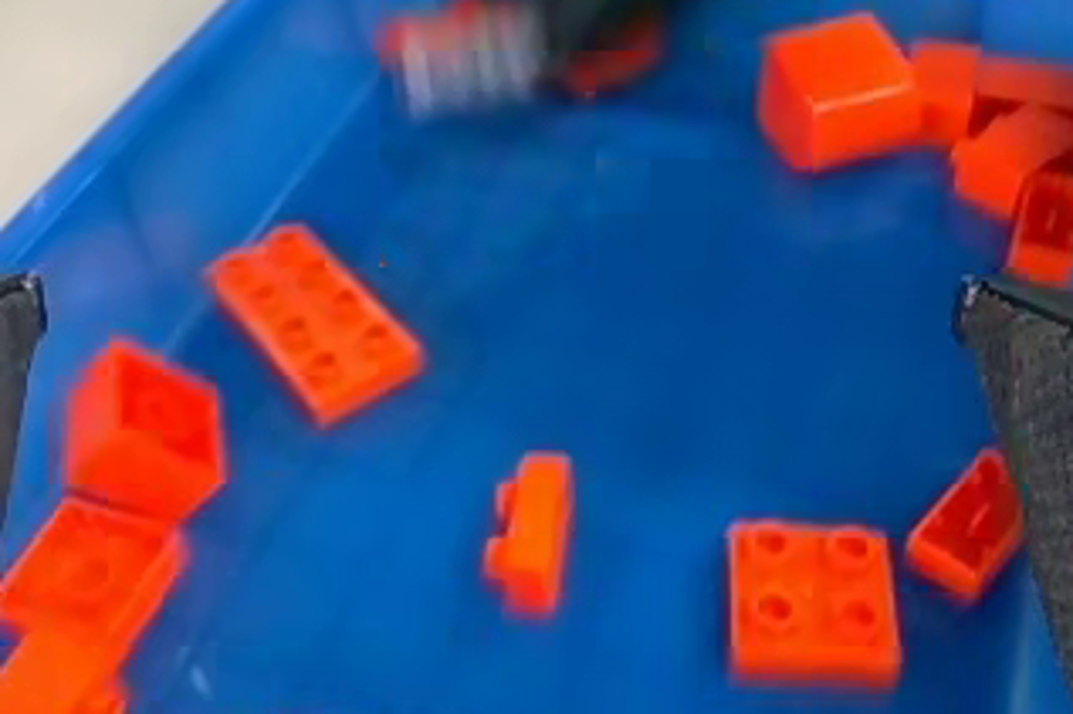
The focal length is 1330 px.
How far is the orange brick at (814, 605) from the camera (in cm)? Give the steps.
Real size ≈ 2.8 cm
Edge pixels: (732, 605), (891, 605)
Apparent size = 891 - 732 = 159 px
Distance from the camera = focal length × real size / apparent size = 1330 × 2.8 / 159 = 23.4 cm
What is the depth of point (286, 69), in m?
0.367
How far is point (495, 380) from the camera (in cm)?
31.2
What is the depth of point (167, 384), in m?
0.286
